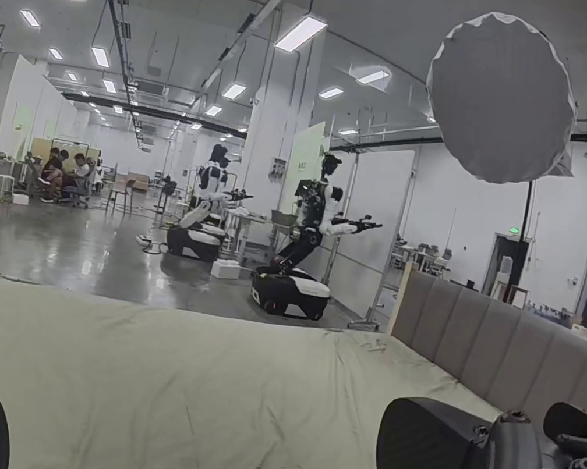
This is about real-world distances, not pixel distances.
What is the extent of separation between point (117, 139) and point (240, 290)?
19.404 feet

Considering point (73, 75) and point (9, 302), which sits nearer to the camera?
point (9, 302)

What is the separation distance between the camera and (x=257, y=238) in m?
6.39

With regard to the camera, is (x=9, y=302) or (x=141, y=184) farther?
(x=141, y=184)

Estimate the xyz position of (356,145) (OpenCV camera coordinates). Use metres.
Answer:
(2.063, -2.745, 10.190)

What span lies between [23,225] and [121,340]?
3.86 meters

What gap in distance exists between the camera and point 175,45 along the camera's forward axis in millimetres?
7622

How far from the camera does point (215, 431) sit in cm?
58.2

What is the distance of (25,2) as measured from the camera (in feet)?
16.08

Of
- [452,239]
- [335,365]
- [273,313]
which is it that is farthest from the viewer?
[452,239]

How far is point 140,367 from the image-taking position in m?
0.71

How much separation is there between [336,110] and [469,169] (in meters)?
9.02

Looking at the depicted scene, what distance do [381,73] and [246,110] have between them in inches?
152.23

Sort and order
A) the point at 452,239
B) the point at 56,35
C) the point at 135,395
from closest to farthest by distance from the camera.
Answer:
1. the point at 135,395
2. the point at 56,35
3. the point at 452,239

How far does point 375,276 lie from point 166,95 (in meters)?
7.30

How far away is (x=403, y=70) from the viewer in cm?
798.4

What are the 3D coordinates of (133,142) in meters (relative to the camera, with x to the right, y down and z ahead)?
(-3.824, -2.313, 7.221)

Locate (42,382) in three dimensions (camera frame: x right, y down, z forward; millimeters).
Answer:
(-493, 315, 492)

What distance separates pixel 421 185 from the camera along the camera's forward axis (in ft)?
37.17

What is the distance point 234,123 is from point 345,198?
5.35 m

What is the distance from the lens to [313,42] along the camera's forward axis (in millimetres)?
6607

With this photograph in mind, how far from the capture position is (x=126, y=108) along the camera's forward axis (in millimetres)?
6966

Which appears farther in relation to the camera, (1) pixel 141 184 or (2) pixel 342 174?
(1) pixel 141 184
